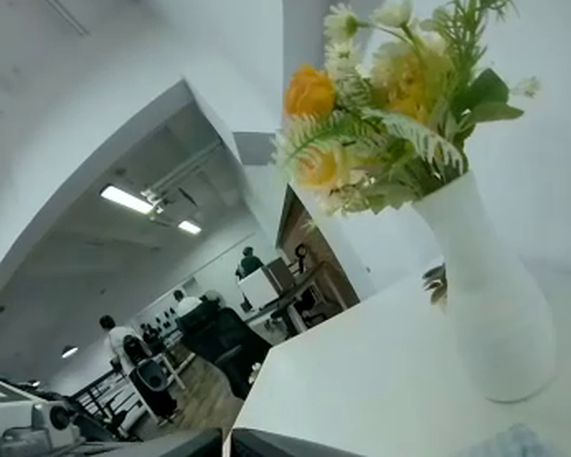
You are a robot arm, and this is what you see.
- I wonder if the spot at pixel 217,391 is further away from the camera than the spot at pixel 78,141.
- yes
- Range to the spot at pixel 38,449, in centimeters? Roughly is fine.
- Looking through the camera, the spot at pixel 38,449 is about 6 centimetres away.
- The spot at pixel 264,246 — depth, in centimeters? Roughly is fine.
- Measured from the camera, the spot at pixel 264,246 is 428 centimetres away.
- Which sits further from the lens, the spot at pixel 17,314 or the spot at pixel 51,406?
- Between the spot at pixel 51,406 and the spot at pixel 17,314, the one lying at greater depth is the spot at pixel 17,314.
